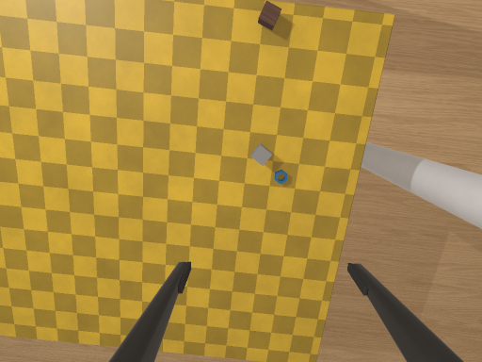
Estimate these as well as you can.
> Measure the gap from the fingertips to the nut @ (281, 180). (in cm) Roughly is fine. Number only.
32
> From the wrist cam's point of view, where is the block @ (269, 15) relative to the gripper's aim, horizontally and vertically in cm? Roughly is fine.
2 to the right; 20 up
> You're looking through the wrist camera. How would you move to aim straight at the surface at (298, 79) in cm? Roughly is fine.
7 to the right; 12 up
